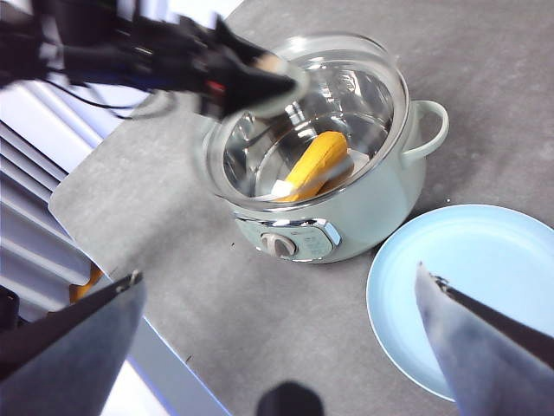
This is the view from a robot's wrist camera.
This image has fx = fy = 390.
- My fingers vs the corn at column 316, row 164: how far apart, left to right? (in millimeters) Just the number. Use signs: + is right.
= 39
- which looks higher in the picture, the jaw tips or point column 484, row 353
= the jaw tips
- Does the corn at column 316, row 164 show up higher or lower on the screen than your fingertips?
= higher
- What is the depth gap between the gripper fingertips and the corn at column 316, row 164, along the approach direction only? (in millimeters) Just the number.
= 334
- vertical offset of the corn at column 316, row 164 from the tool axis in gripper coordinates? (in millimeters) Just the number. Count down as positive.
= 48
